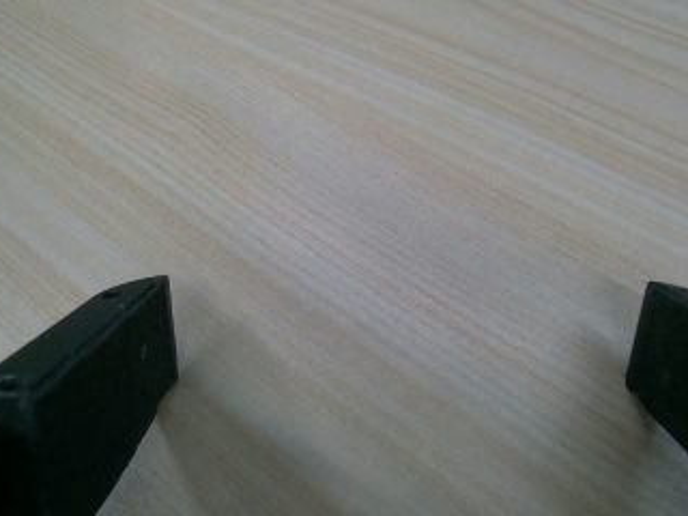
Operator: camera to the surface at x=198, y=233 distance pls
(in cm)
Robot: 11.4
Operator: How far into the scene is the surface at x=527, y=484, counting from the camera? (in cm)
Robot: 8.8
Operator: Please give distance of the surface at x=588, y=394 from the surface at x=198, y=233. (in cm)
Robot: 9.4
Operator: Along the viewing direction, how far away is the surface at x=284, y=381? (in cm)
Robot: 9.8
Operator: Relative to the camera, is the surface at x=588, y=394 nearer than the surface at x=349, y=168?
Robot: yep
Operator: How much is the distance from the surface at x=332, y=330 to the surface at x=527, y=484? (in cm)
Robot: 4.9
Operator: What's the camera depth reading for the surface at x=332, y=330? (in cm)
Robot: 10.2
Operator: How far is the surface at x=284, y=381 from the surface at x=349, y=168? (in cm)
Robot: 5.6
